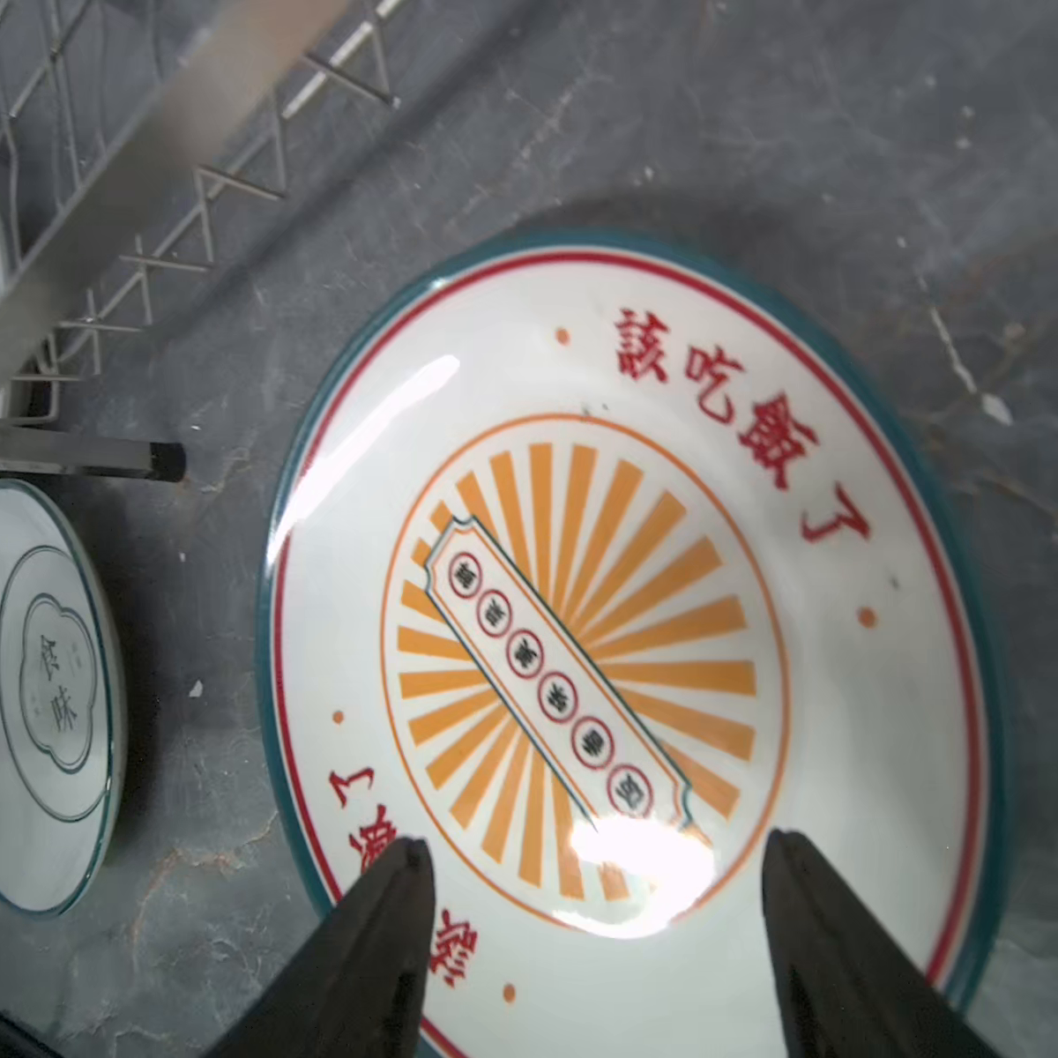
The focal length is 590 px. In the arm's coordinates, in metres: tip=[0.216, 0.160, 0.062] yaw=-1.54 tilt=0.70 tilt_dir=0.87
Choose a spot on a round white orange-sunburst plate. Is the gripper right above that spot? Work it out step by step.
Round white orange-sunburst plate: at (629, 587)
Where the gripper would land: (699, 758)
Error right in the image ≈ -0.018 m
Error up in the image ≈ 0.036 m
Image right, in the arm's axes = (cos(yaw), sin(yaw)) = (cos(-1.54), sin(-1.54)) = (0.031, -1.000)
Image up, in the arm's axes = (-sin(yaw), cos(yaw)) = (1.000, 0.031)
Move = error right · image right + error up · image up = -0.018 · (0.031, -1.000) + 0.036 · (1.000, 0.031) = (0.035, 0.019) m
New position = tip + move = (0.216, 0.160) + (0.035, 0.019) = (0.251, 0.179) m
Distance to move = √(0.035² + 0.019²) = 0.040 m
Lined up (within 0.02 m)? 0.040 ≥ 0.02, so no
